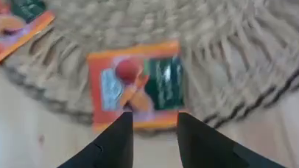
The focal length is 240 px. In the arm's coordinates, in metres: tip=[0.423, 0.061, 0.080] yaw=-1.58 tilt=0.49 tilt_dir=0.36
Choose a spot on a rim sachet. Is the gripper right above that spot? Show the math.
Rim sachet: pixel (135, 89)
Going straight down, the gripper lands at: (165, 112)
Error right in the picture: about -0.022 m
Error up in the picture: about 0.019 m
Picture right, in the arm's axes = (cos(yaw), sin(yaw)) = (cos(-1.58), sin(-1.58)) = (-0.009, -1.000)
Picture up, in the arm's axes = (-sin(yaw), cos(yaw)) = (1.000, -0.009)
Move = error right * picture right + error up * picture up = -0.022 * (-0.009, -1.000) + 0.019 * (1.000, -0.009) = (0.019, 0.022) m
Target = tip + move = (0.423, 0.061) + (0.019, 0.022) = (0.442, 0.083) m
Length of the move = sqrt(0.019^2 + 0.022^2) = 0.029 m
Lined up (within 0.02 m)? 0.029 >= 0.02, so no
